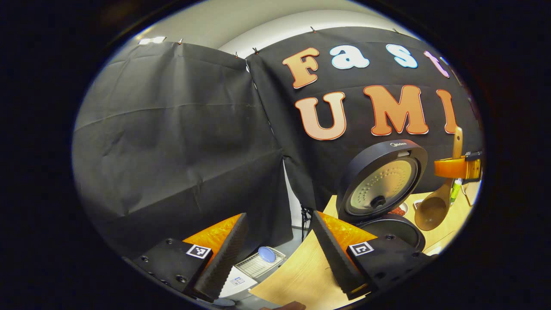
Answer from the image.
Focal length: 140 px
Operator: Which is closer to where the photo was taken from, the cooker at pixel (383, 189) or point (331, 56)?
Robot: the cooker at pixel (383, 189)
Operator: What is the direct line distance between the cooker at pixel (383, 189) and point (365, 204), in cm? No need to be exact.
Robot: 6 centimeters
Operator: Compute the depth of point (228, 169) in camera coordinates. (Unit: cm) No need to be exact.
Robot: 67 centimeters
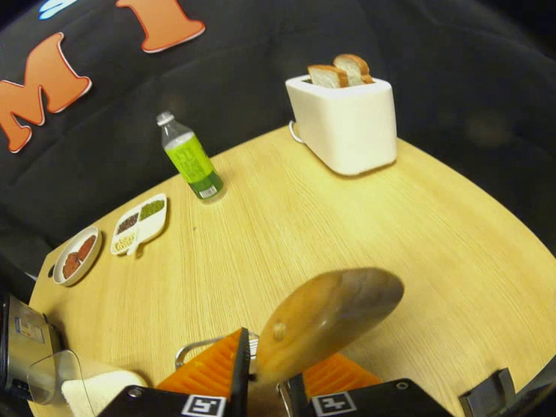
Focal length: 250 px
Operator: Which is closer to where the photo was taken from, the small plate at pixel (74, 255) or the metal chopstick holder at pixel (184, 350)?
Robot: the metal chopstick holder
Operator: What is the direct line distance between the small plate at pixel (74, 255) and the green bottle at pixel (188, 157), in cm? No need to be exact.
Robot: 48 centimeters
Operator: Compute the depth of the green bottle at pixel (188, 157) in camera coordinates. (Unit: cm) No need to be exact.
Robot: 40 centimeters
